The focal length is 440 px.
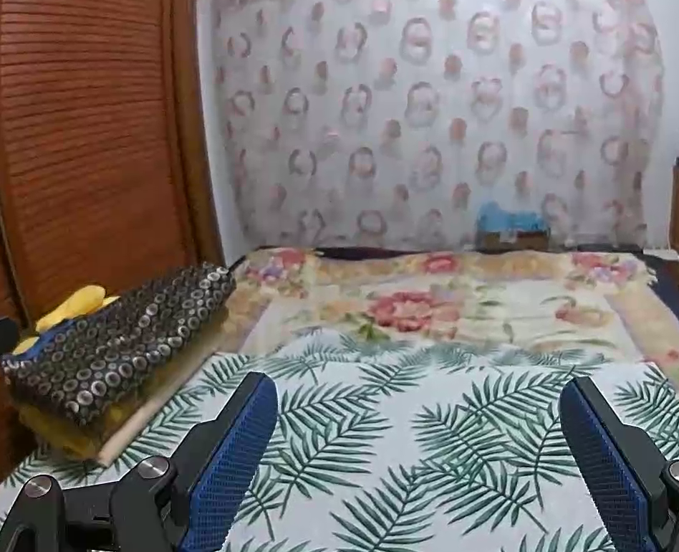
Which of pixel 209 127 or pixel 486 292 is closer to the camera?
pixel 486 292

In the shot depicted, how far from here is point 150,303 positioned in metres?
0.543

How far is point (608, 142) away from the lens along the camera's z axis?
1.717m

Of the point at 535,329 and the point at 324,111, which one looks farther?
the point at 324,111

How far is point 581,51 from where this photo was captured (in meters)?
1.618

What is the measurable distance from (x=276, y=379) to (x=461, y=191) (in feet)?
5.818

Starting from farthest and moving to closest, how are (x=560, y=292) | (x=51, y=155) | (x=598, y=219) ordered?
(x=598, y=219) > (x=560, y=292) > (x=51, y=155)

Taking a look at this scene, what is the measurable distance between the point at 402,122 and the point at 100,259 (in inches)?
59.51

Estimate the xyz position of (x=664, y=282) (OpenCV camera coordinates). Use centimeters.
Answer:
(100.1, 2.8, 110.3)

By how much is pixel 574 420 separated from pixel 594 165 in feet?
6.901

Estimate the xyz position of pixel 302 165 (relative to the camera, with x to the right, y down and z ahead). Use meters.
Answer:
(-0.200, -0.563, 2.233)

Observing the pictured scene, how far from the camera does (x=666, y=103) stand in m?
1.569

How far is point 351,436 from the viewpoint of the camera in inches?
15.49

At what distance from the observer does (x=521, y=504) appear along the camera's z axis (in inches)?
11.08

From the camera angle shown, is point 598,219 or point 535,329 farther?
point 598,219

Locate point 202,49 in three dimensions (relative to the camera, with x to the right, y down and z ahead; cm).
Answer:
(-81.1, -122.4, 214.4)

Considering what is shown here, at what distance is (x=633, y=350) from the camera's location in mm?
831

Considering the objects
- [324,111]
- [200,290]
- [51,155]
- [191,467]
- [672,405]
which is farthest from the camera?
[324,111]

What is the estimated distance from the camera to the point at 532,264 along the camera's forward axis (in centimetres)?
132.4

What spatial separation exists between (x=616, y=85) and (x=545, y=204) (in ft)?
2.275

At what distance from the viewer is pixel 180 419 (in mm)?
443

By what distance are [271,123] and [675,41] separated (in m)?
2.109

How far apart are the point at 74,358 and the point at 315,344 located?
0.577m
